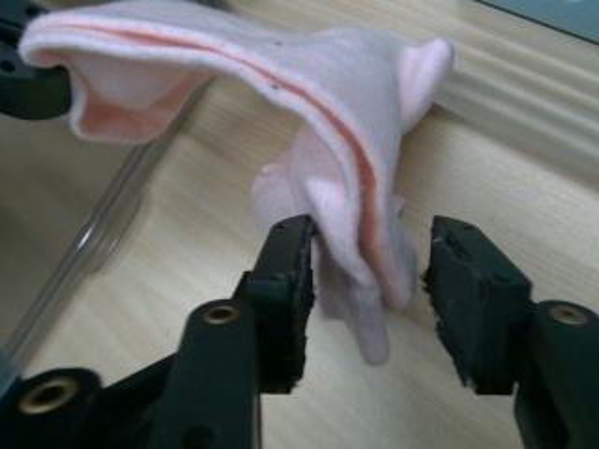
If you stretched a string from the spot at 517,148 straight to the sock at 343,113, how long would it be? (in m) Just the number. 0.084
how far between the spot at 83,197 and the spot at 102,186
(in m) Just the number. 0.011
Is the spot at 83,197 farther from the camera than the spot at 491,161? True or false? True.
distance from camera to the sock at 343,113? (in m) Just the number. 0.081
